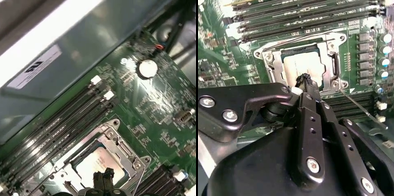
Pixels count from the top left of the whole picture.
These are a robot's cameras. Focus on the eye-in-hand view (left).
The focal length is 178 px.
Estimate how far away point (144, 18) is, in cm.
18.3
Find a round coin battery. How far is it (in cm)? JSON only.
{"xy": [147, 68], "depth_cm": 19.6}
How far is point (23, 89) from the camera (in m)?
0.10
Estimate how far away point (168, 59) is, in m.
0.20
